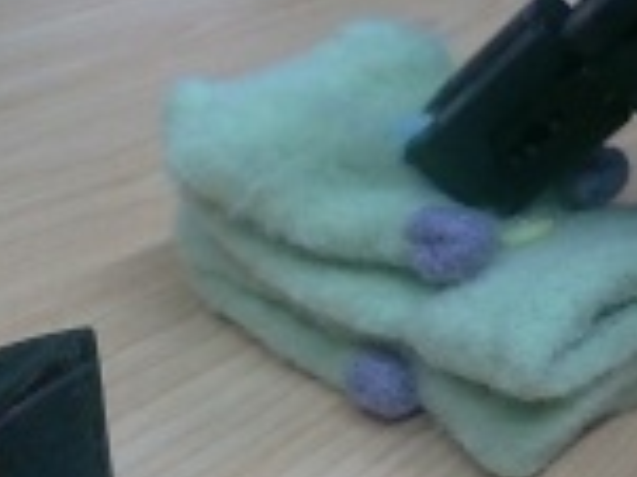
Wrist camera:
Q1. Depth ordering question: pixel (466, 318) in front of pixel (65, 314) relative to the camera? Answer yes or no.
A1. yes

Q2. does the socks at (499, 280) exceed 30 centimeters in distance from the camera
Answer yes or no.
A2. no

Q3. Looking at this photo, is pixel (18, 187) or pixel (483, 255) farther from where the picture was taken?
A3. pixel (18, 187)

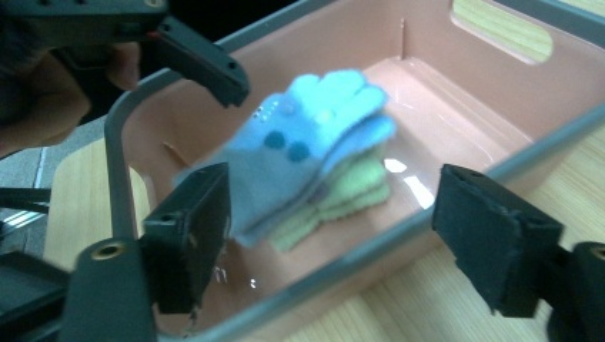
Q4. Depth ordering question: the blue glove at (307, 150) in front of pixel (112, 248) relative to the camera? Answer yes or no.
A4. no

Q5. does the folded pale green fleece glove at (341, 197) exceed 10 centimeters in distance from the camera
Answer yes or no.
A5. yes

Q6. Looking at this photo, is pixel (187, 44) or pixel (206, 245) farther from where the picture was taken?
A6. pixel (187, 44)

